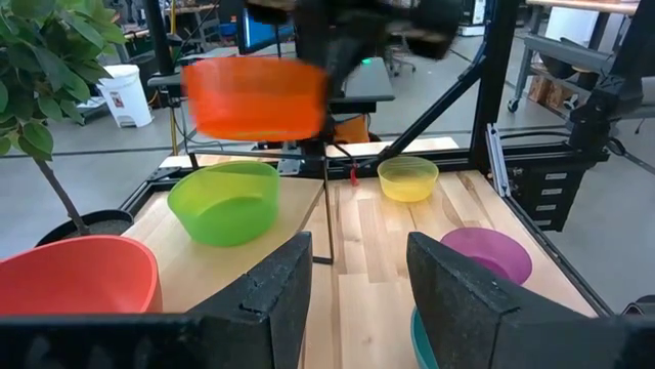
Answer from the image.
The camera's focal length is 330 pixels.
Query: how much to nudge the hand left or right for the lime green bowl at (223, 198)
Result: left by 14.2 cm
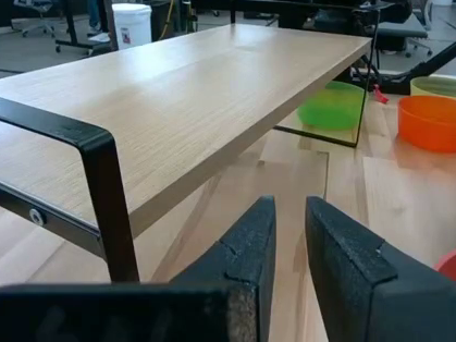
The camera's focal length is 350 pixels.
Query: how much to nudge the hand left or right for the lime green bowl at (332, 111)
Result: right by 9.9 cm
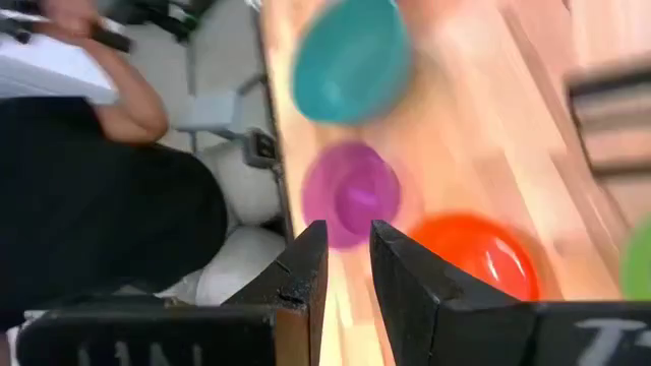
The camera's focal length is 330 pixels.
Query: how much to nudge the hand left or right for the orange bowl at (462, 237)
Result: right by 11.8 cm
